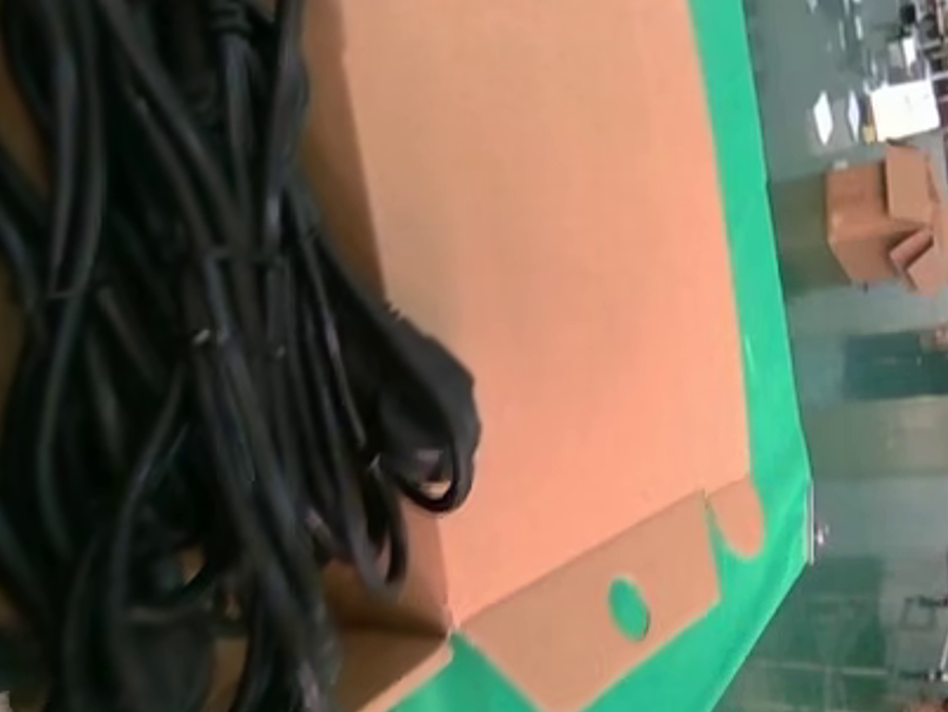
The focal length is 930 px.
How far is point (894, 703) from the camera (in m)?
3.95
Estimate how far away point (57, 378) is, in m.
0.21
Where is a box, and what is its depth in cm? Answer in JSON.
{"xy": [890, 218], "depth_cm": 342.8}
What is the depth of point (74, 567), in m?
0.21
